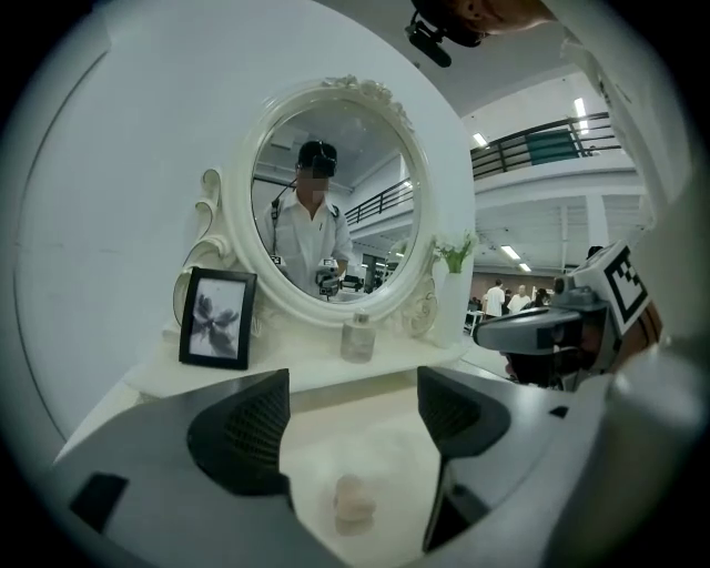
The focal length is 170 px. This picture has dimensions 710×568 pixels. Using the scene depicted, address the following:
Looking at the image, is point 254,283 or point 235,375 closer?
point 235,375

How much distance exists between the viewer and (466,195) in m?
0.64

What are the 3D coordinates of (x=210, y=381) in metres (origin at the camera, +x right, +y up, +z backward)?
(-0.199, -0.131, -0.168)

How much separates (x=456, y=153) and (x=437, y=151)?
8.14 inches

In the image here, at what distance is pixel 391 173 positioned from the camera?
3.42 meters

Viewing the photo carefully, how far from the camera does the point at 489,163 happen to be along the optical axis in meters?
2.04

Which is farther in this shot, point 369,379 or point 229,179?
point 369,379

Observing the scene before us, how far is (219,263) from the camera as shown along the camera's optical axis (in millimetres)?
247

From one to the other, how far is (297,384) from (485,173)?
366.9 cm

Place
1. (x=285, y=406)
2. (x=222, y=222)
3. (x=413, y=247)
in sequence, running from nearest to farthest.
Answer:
1. (x=285, y=406)
2. (x=222, y=222)
3. (x=413, y=247)

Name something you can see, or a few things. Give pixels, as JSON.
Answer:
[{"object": "pale puff", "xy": [355, 500]}]

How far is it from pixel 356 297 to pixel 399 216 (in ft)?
11.94

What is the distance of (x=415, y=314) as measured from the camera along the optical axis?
0.47 metres

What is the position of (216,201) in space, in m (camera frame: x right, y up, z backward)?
(-0.242, 0.149, -0.226)

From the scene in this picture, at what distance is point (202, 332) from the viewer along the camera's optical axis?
202 mm

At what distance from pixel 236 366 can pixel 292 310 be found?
13.8 centimetres

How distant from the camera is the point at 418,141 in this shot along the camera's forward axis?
0.42 metres

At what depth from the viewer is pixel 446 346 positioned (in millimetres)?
430
